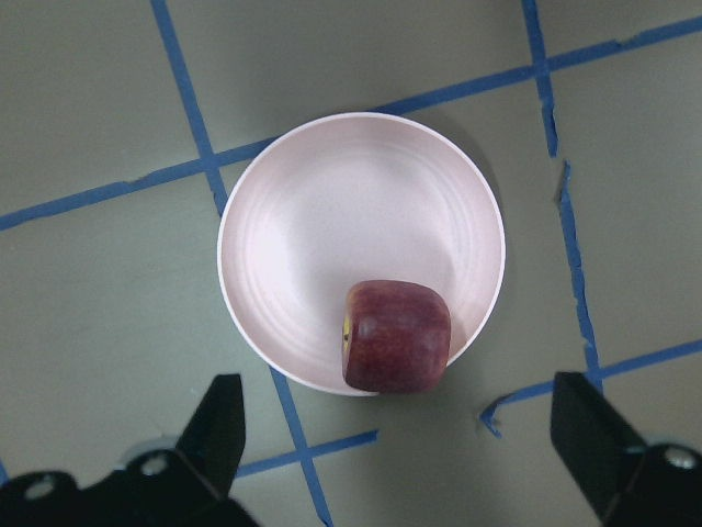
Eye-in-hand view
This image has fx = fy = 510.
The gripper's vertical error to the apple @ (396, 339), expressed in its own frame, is 3.9 centimetres down.
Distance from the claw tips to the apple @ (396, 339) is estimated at 15.1 centimetres.
